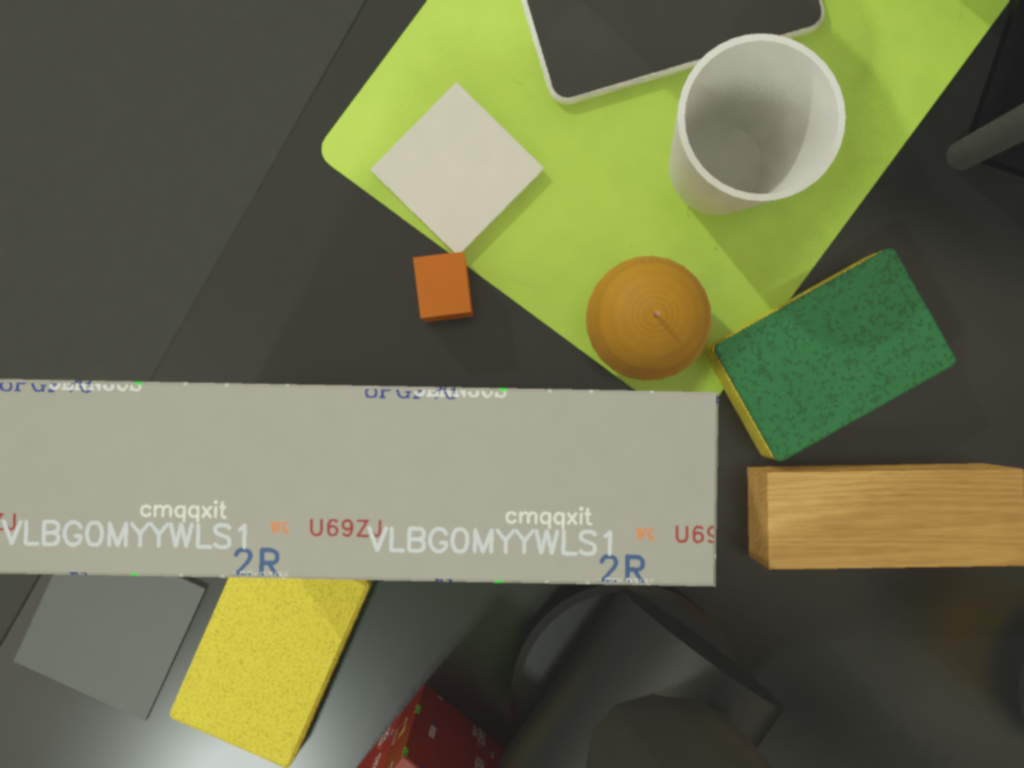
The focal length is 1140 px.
[request] Compared with the sponge at (269, 661), is the box at (358, 482) farther from the camera?
[reply] No.
[request] What's the depth of the tile at (111, 635) in this frame (inches)?
[reply] 24.0 inches.
[request] Camera distance of the cup at (754, 124) (inches)?
[reply] 23.5 inches.
[request] Compute the depth of the spot at pixel (689, 196) in camera coordinates. Report lengths in inches.
[reply] 23.1 inches.
[request] How much extra distance from the camera does the spot at pixel (716, 227) have compared with the spot at pixel (174, 549) (inches)?
[reply] 12.2 inches.
[request] If you measured from the camera, would the spot at pixel (843, 147) or the spot at pixel (641, 697) be closer?
[reply] The spot at pixel (641, 697).
